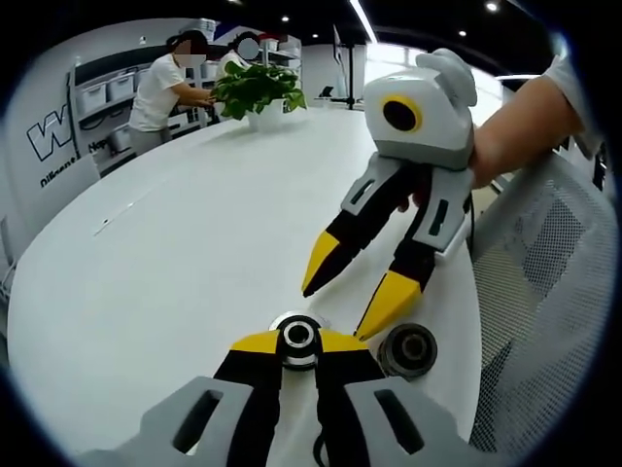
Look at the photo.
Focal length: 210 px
I want to know how far the point at (159, 173) is from the camera.
427 mm
I want to know how far the point at (280, 130) is from the camera.
693 mm
I want to know how far the point at (247, 266) is from the camera.
193 mm
I want to know how far the point at (212, 147) is from the camera.
571 mm
